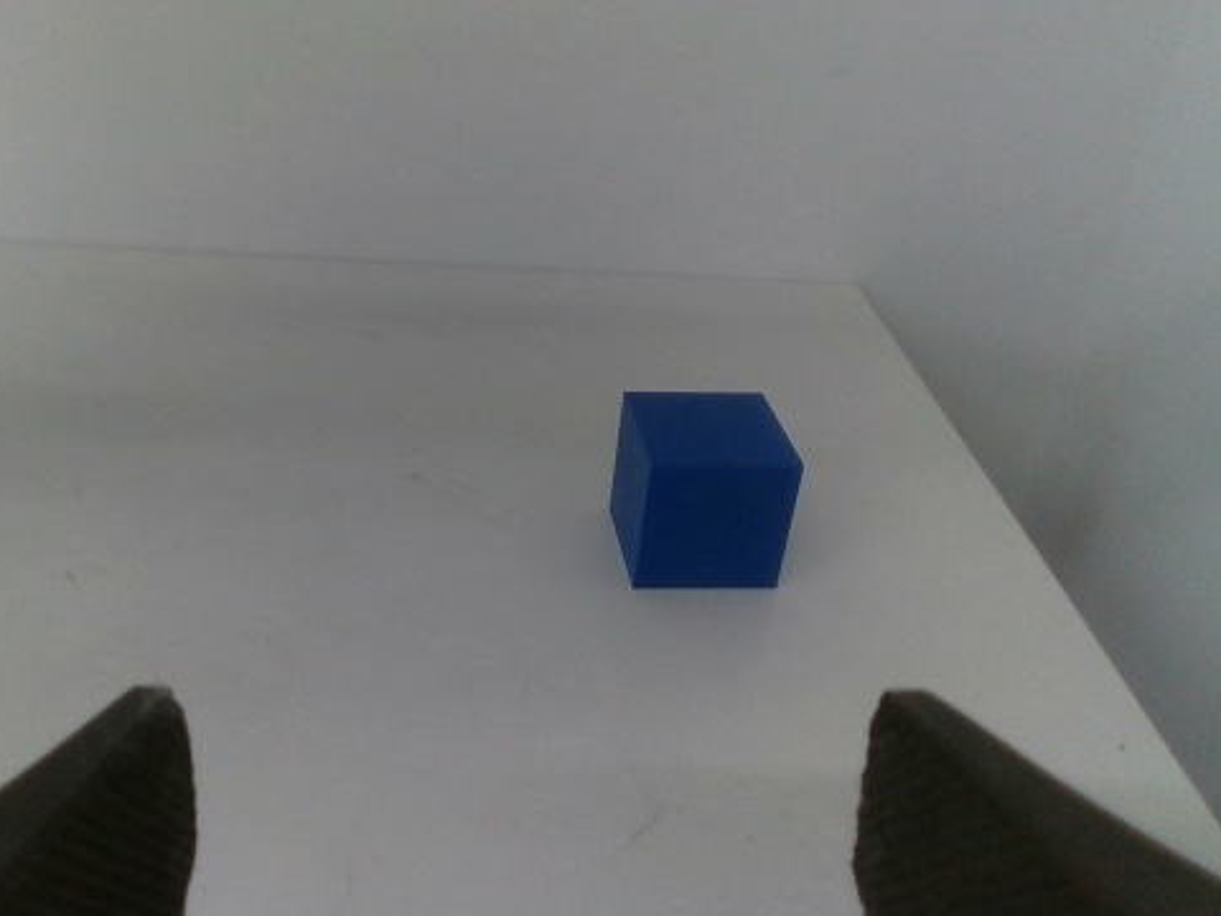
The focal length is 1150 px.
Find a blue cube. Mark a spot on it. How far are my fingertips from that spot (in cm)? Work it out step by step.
Where the fingertips would meet: at (537, 762), depth: about 11.9 cm
Blue cube: at (708, 461), depth: about 38.0 cm
Ahead = object depth - fingertip depth = 38.0 - 11.9 = 26.1 cm
Right of the fingertips: about 7.1 cm
Down from the fingertips: about -3.0 cm
Distance = sqrt(ahead^2 + right^2 + down^2) = sqrt(26.1^2 + 7.1^2 + (-3.0)^2) = 27.2 cm
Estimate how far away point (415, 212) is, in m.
0.644
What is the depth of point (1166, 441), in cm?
56.8
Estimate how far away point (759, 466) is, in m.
0.379
